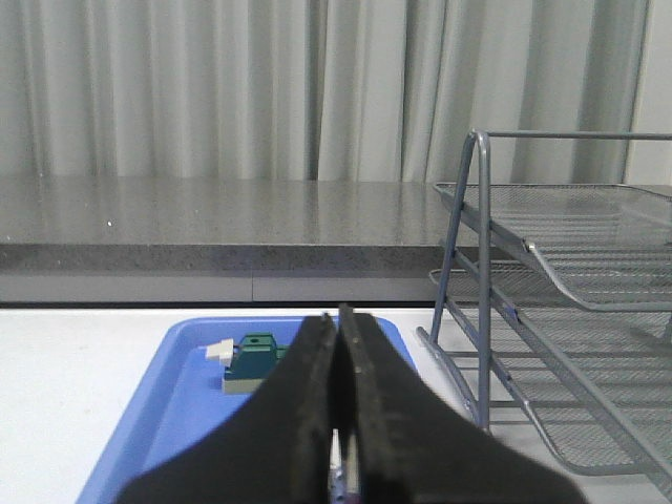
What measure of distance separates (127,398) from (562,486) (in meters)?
0.520

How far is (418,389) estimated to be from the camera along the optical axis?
0.084m

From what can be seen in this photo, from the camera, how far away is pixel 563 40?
1255 mm

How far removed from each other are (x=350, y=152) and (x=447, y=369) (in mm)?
804

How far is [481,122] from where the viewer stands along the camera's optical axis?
4.264 ft

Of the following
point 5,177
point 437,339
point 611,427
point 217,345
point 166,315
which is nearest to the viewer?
point 611,427

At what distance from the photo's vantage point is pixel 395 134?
4.167ft

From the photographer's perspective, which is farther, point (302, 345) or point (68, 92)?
point (68, 92)

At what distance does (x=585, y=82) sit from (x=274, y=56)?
2.510 feet

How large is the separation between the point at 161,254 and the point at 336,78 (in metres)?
0.696

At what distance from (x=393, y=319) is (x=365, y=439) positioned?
0.641 metres

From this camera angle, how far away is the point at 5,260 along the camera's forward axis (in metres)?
0.684

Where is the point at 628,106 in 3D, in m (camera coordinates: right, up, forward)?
(0.726, 0.304, 1.292)

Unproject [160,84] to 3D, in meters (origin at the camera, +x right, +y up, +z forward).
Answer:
(-0.417, 0.340, 1.223)

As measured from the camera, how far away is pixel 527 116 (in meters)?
1.308

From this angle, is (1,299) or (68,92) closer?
(1,299)

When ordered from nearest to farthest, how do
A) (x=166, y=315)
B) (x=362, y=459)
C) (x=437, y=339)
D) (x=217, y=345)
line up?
1. (x=362, y=459)
2. (x=217, y=345)
3. (x=437, y=339)
4. (x=166, y=315)

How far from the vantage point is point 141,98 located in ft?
4.031

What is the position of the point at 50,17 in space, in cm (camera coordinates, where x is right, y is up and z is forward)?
(-63.2, 46.7, 114.7)

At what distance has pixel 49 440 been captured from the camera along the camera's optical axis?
44.2 cm

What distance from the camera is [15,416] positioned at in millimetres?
473

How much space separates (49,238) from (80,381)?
25.7 cm
